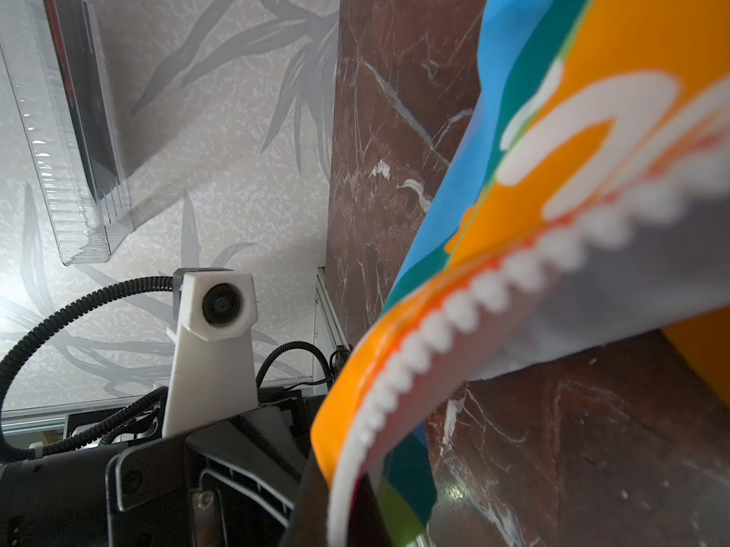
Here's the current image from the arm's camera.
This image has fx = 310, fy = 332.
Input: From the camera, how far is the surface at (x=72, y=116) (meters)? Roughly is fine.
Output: 0.33 meters
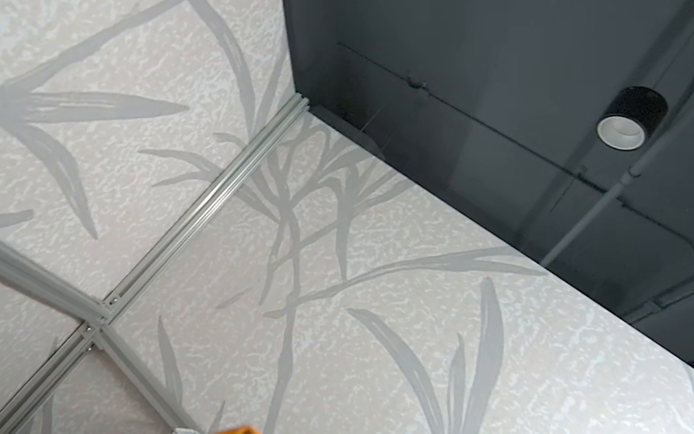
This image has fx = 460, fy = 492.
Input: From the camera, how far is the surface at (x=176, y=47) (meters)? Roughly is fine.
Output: 0.62 meters
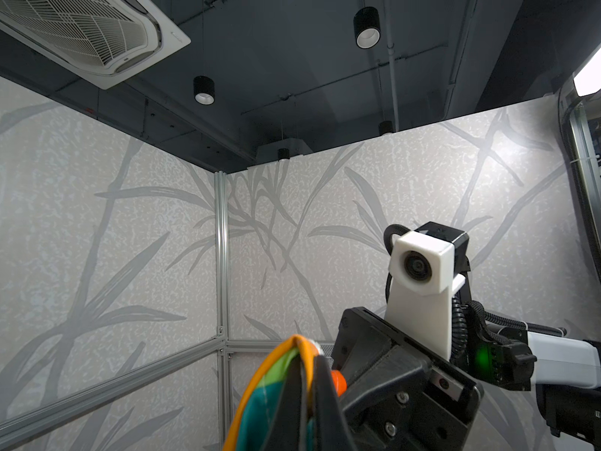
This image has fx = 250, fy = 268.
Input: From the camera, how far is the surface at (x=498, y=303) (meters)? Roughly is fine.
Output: 0.61 meters
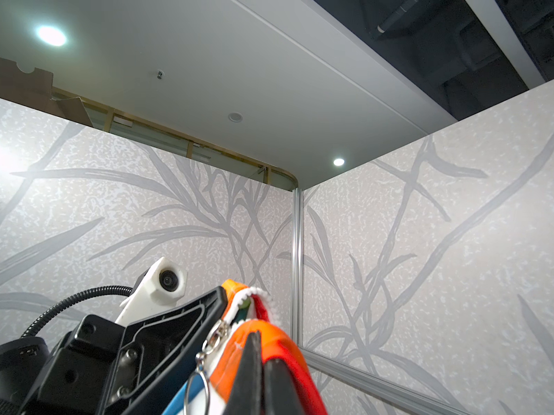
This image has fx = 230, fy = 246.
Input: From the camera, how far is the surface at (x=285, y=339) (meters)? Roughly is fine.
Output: 0.09 meters
